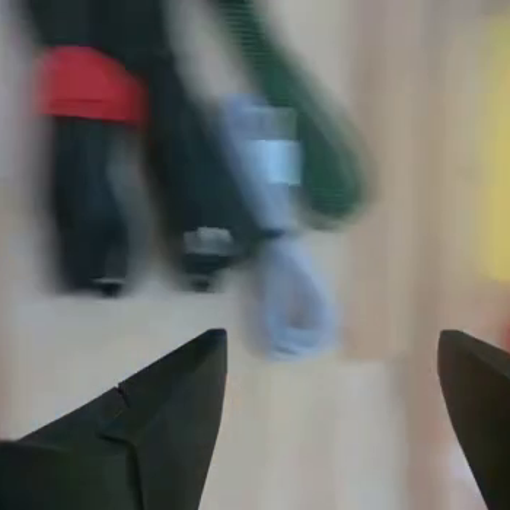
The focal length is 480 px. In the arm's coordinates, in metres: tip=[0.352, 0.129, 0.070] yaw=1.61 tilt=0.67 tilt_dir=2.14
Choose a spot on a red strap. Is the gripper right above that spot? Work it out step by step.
Red strap: at (89, 88)
Spot straight below the gripper: (187, 304)
Offset right in the picture ≈ -0.039 m
Offset up in the picture ≈ 0.070 m
Picture right, in the arm's axes = (cos(yaw), sin(yaw)) = (cos(1.61), sin(1.61)) = (-0.039, 0.999)
Picture up, in the arm's axes = (-sin(yaw), cos(yaw)) = (-0.999, -0.039)
Move = offset right × picture right + offset up × picture up = -0.039 × (-0.039, 0.999) + 0.070 × (-0.999, -0.039) = (-0.068, -0.042) m
New position = tip + move = (0.352, 0.129) + (-0.068, -0.042) = (0.284, 0.087) m
Distance to move = √((-0.068)² + (-0.042)²) = 0.080 m
Lined up (within 0.02 m)? 0.080 ≥ 0.02, so no
